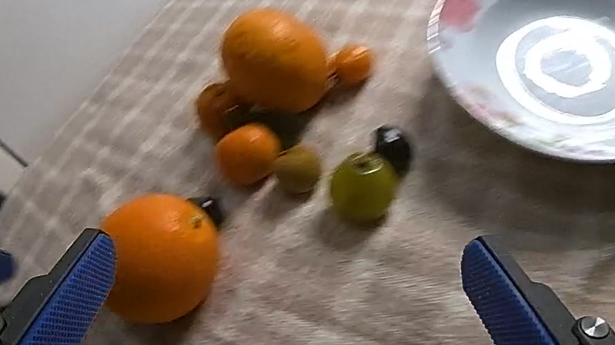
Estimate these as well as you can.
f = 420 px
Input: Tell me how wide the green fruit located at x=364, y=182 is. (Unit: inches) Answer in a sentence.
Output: The real width of the green fruit located at x=364, y=182 is roughly 1.2 inches.
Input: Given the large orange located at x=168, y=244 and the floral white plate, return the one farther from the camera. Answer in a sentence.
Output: For the large orange located at x=168, y=244 versus the floral white plate, the deeper object is the floral white plate.
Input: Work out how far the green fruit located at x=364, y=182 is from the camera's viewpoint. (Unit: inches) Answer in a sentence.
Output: The green fruit located at x=364, y=182 has a depth from the camera of 7.6 inches.
